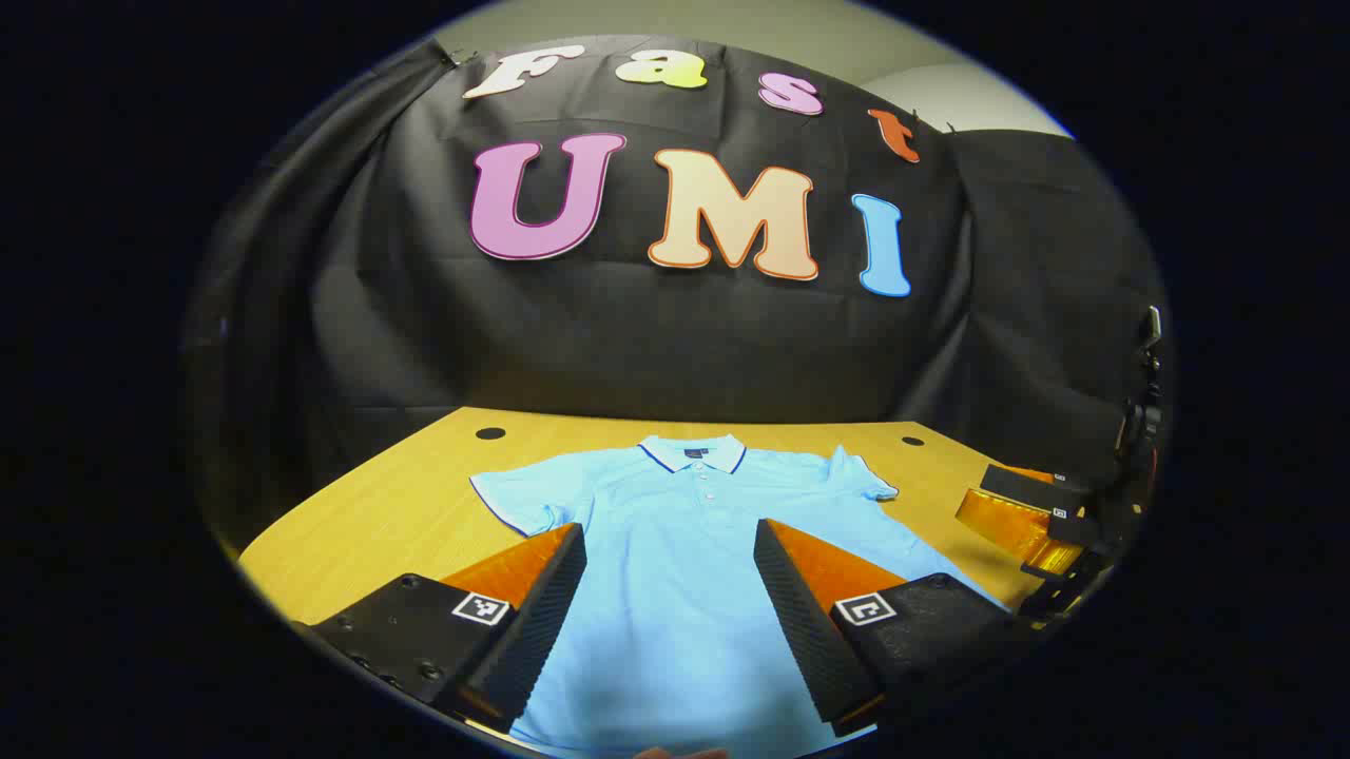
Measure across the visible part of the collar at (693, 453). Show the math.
Physical span ≈ 14.0 cm
Endpoints: (648, 453), (744, 453)
Span in the image = 744 - 648 = 96 px
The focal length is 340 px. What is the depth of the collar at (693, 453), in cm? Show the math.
Depth = focal length × physical span / span in the image = 340 × 14.0 / 96 = 49.6 cm
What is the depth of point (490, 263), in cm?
53.4
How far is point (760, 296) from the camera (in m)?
0.588
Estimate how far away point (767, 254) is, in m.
0.569
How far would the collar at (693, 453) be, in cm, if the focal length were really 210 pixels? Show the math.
Depth = focal length × physical span / span in the image = 210 × 14.0 / 96 = 30.6 cm
